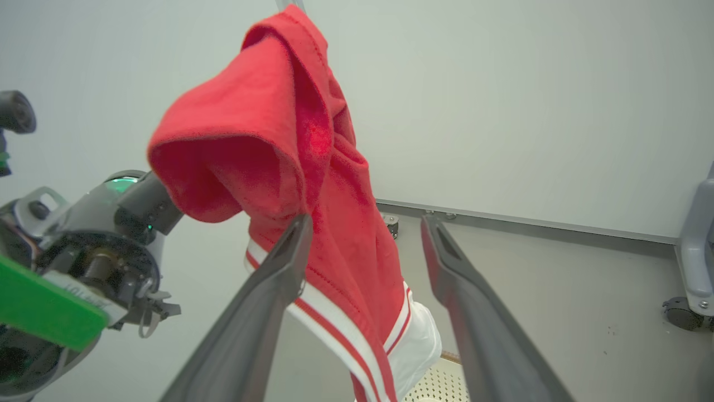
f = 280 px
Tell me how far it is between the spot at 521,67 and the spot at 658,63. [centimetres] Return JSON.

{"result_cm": 23.3}

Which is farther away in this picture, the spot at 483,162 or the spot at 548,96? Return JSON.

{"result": "spot at 483,162"}

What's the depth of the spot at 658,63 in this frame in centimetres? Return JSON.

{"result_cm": 47.1}

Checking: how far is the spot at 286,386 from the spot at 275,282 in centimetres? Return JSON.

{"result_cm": 72.5}

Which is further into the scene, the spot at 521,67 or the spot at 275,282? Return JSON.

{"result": "spot at 521,67"}

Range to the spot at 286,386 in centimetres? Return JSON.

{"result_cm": 65.0}

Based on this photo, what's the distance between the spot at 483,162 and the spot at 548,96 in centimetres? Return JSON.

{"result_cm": 22.3}

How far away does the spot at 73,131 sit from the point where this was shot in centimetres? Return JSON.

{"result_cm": 44.8}

